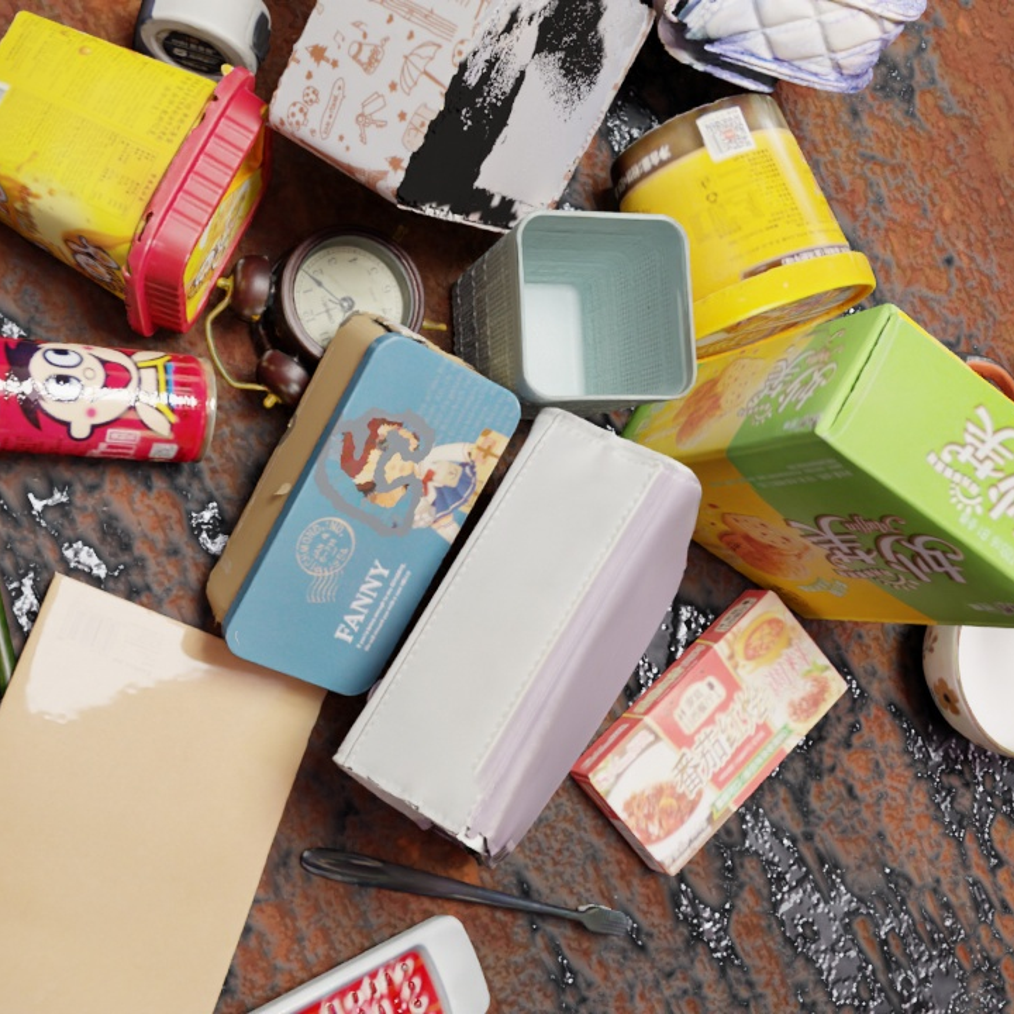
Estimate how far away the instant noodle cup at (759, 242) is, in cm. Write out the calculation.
Endpoints: (682, 112), (796, 327)
Actual size ≈ 13.0 cm
Size in the image = √((796 - 682)² + (327 - 112)²) = 243 px
Focal length ≈ 1290 px
Depth = focal length · actual size / size in the image = 1290 · 13.0 / 243 = 69.0 cm
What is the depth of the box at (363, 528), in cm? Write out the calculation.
Endpoints: (440, 349), (275, 672)
Actual size ≈ 17.4 cm
Size in the image = √((440 - 275)² + (672 - 349)²) = 363 px
Depth = focal length · actual size / size in the image = 1290 · 17.4 / 363 = 61.8 cm
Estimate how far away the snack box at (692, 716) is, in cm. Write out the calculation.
Endpoints: (615, 827), (807, 635)
Actual size ≈ 15.0 cm
Size in the image = √((807 - 615)² + (827 - 635)²) = 272 px
Depth = focal length · actual size / size in the image = 1290 · 15.0 / 272 = 71.1 cm
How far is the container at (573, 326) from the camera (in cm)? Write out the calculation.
Endpoints: (451, 317), (693, 317)
Actual size ≈ 12.3 cm
Size in the image = 693 - 451 = 242 px
Depth = focal length · actual size / size in the image = 1290 · 12.3 / 242 = 65.6 cm
